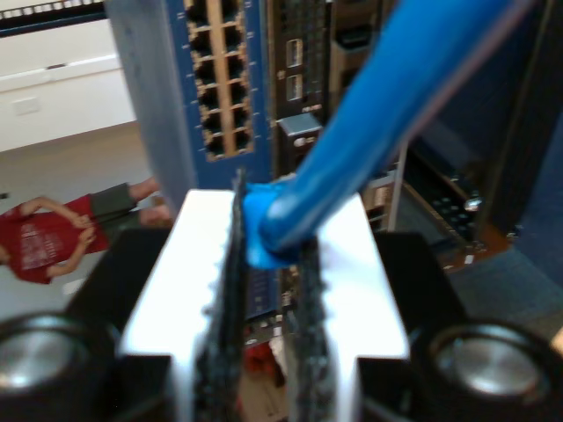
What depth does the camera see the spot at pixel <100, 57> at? 271.3cm
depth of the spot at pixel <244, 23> 24.3cm
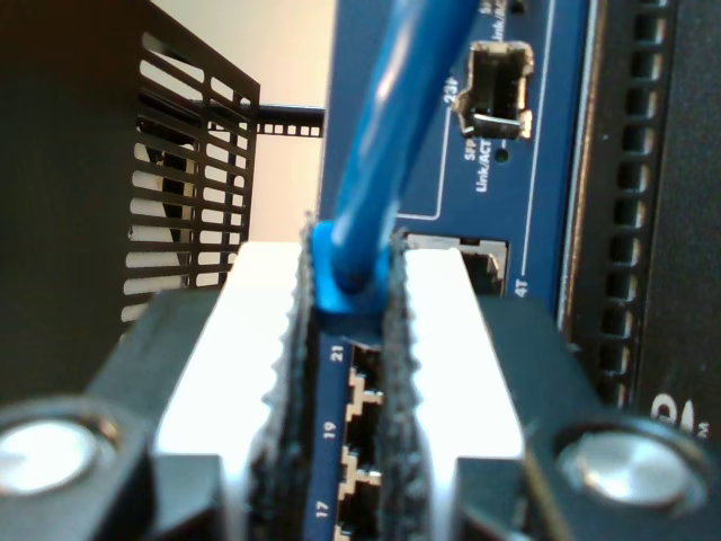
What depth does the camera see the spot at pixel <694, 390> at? 10.5cm
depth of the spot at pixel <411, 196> 12.4cm
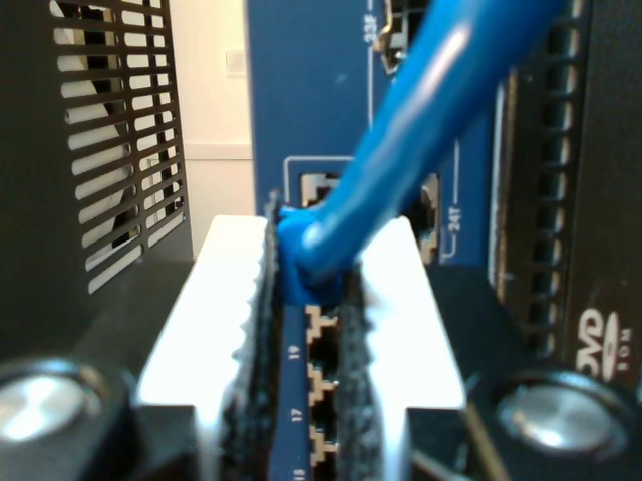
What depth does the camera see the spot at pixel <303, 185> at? 11.7cm
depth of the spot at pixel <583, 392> 6.1cm
